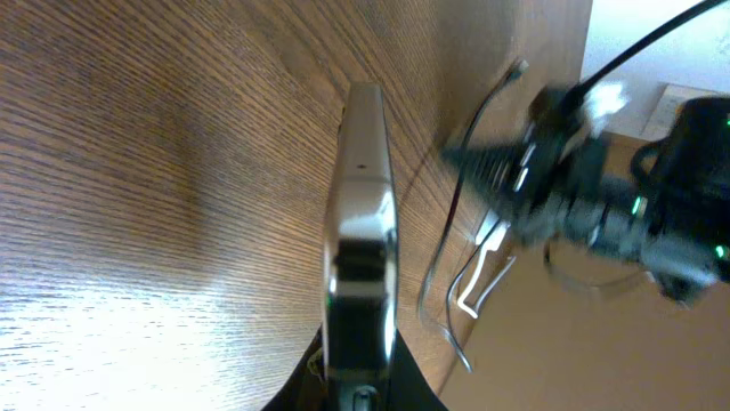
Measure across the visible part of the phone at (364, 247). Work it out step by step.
Real span ≈ 1.2 cm
Opposite edges: (323, 246), (396, 248)
Span in pixels = sqrt((396 - 323)^2 + (248 - 246)^2) = 73 px
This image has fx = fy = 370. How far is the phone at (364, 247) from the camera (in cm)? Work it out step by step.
Depth = focal length * real span / span in pixels = 370 * 1.2 / 73 = 6.1 cm
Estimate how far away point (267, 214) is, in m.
0.173
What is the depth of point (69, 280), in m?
0.114
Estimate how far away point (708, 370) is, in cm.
66.8
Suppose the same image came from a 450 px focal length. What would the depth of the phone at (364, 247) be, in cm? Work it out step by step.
Depth = focal length * real span / span in pixels = 450 * 1.2 / 73 = 7.4 cm
